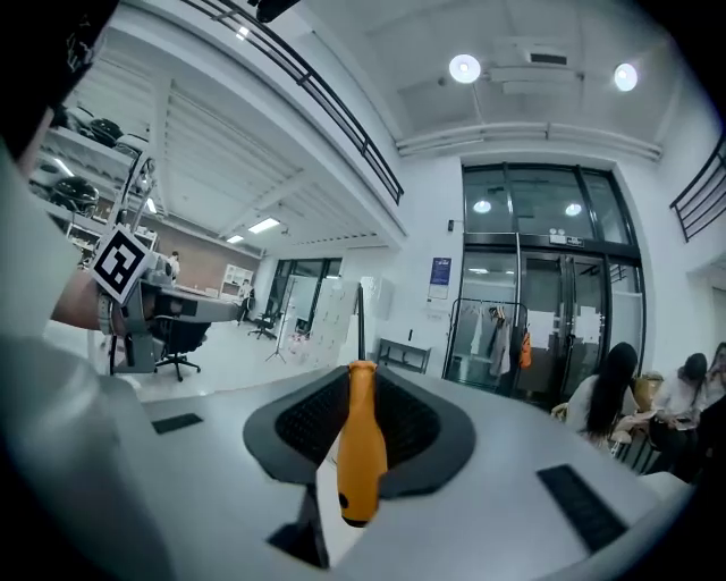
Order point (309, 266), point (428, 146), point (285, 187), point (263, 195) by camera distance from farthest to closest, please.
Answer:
point (309, 266) → point (428, 146) → point (263, 195) → point (285, 187)

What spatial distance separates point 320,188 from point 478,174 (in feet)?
10.176

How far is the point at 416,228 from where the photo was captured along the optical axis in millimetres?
2913

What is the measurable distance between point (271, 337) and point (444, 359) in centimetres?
437.4

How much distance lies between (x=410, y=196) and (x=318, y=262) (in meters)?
2.913

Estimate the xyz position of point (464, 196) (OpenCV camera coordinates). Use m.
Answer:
(1.884, -1.657, 2.725)

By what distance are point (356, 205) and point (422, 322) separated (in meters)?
1.894

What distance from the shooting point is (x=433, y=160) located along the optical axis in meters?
3.019

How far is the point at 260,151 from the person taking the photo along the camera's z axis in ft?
4.905

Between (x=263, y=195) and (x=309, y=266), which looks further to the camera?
(x=309, y=266)

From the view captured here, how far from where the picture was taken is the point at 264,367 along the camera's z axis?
8.598ft

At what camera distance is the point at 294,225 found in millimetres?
3517

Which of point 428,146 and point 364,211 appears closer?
point 364,211

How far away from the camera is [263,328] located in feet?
14.512

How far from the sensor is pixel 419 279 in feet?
8.795

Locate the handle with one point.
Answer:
[361,454]

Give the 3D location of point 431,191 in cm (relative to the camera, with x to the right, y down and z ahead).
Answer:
(130.5, -180.9, 292.0)

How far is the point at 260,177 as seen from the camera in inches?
77.98
